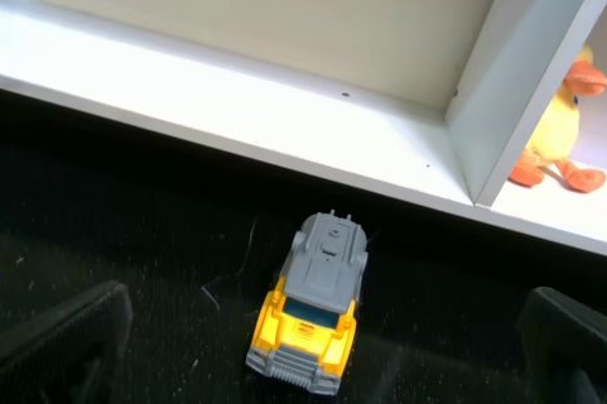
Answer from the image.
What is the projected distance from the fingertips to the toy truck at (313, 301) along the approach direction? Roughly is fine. 102 millimeters.
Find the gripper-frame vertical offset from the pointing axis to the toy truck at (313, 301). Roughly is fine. 80 millimeters down.
